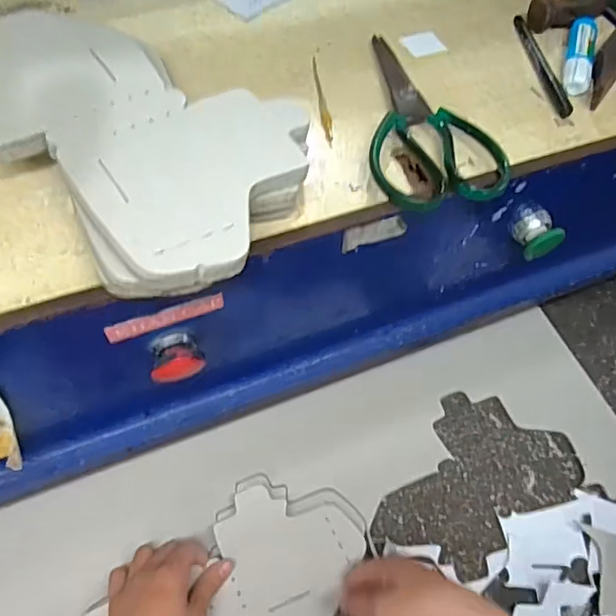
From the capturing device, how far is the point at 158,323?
38.0 centimetres

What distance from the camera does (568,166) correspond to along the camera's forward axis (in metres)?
0.429

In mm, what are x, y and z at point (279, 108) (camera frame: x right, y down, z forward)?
(-20, -141, 390)

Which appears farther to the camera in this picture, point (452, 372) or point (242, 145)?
point (452, 372)

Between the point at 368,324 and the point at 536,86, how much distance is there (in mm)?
257

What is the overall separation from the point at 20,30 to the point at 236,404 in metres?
0.352

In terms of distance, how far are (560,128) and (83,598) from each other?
0.627m

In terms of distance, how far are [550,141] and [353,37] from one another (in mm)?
201

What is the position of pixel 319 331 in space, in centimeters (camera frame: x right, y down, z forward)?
(1.1, 2.2, 51.4)

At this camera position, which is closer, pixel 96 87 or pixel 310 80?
pixel 96 87

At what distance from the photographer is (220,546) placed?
0.552 metres

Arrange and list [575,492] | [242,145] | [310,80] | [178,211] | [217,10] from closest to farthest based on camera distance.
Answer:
[178,211], [242,145], [310,80], [217,10], [575,492]

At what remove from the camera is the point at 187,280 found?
0.310 meters

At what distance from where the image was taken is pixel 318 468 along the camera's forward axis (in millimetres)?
630

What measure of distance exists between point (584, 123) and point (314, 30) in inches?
9.87

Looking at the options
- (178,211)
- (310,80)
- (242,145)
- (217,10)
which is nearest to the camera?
(178,211)

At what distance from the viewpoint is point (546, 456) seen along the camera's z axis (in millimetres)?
642

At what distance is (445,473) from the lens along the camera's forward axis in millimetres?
622

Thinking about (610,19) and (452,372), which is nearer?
(610,19)

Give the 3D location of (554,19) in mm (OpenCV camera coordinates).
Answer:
(228, -267, 510)

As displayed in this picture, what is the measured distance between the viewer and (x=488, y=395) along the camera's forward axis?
673 millimetres

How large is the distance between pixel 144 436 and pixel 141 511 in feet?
0.467

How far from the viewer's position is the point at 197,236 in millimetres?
319
